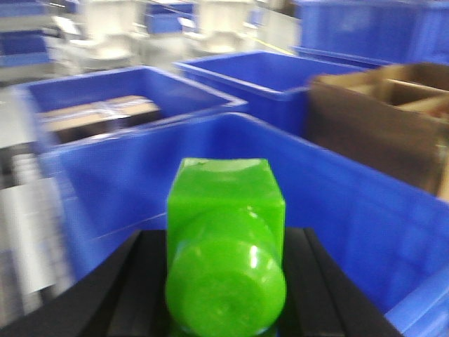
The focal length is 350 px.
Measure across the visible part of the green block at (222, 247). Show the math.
Physical size ≈ 3.0 cm
Opposite edges: (167, 247), (282, 247)
Apparent size = 282 − 167 = 115 px
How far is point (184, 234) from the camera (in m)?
0.087
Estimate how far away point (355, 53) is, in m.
0.998
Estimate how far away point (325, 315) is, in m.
0.074
